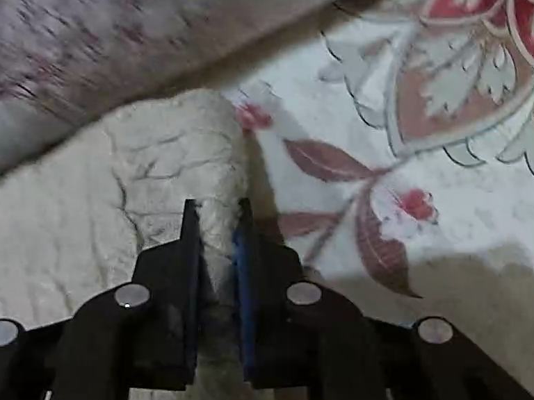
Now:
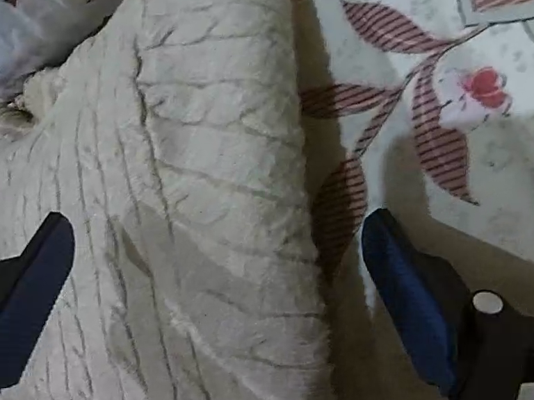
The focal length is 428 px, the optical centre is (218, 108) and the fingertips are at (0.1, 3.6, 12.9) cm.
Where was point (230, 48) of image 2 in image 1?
[196, 174]
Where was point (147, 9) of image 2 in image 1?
[115, 140]
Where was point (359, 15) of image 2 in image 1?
[300, 151]
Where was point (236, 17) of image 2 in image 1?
[200, 146]
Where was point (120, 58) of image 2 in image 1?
[95, 186]
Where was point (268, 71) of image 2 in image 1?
[226, 192]
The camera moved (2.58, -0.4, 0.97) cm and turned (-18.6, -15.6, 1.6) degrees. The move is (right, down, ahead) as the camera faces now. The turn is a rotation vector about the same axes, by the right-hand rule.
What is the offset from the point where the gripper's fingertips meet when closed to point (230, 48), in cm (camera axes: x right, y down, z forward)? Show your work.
In image 1: (196, 174)
Lens distortion: small
Corrected for the turn = (196, 174) rotated by (18.6, 15.6, -1.6) degrees = (315, 32)
Disparity in x = 315 - 230 = 85 px
Pixels from centre = 315 - 218 = 97 px
Depth = (focal length * move right - pixels from centre * move ahead) / disparity = (428 * 2.58 - 97 * 0.97) / 85 = (1104.24 - 94.09) / 85 = 1010.15 / 85 = 11.9 cm
Right of the camera = (x - centre x) * depth / focal length = (230 - 218) * 11.9 / 428 = 0.3 cm
Down from the camera = (y - centre y) * depth / focal length = (48 - 108) * 11.9 / 428 = -1.7 cm
Offset = (right, down, depth) - fingertips = (0.3, -1.7, 11.9) - (0.1, 3.6, 12.9) = (0.2, -5.3, -1.0) cm
Between the fingers? no
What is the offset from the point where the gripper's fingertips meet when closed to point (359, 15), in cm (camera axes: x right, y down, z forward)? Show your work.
In image 1: (300, 151)
Lens distortion: too large to triangulate
Depth by eye ≈ 12.9 cm
Right of the camera ≈ 4.5 cm
Down from the camera ≈ -2.9 cm
Offset = (right, down, depth) - fingertips = (4.5, -2.9, 12.9) - (0.1, 3.6, 12.9) = (4.4, -6.5, 0.0) cm
Between the fingers? no
